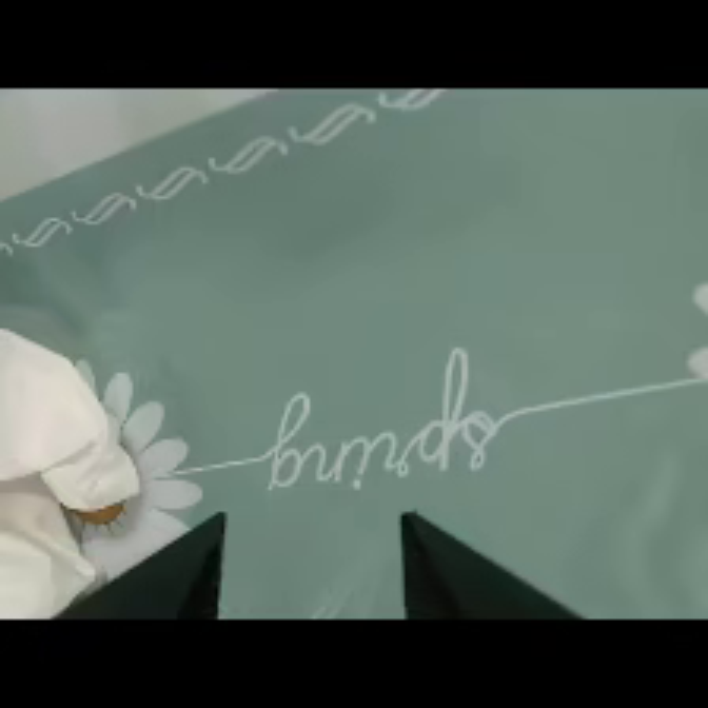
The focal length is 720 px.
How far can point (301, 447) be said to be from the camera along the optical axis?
300 millimetres

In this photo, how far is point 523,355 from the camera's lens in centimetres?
25.6

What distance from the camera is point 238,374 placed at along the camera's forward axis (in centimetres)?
30.4

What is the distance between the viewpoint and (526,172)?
0.243m

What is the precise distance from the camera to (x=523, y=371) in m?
0.257

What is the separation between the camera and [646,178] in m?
0.229

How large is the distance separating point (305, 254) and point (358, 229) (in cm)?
2.4

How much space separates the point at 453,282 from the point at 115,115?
6.13 inches

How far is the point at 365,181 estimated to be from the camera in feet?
0.867

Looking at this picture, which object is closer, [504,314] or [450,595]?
[450,595]

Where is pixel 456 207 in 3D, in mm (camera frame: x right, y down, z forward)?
(52, -65, 253)

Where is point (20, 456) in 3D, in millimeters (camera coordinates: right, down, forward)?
(-132, 29, 334)

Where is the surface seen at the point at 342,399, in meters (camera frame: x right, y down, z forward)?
(0.014, 0.003, 0.287)

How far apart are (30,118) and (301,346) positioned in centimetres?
15.6

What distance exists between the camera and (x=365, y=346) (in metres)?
0.279

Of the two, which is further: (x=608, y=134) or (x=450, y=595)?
(x=608, y=134)

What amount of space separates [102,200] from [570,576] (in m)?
0.241

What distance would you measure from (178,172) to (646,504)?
0.216 metres

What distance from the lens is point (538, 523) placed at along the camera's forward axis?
0.267 m

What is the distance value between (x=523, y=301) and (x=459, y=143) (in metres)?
0.059
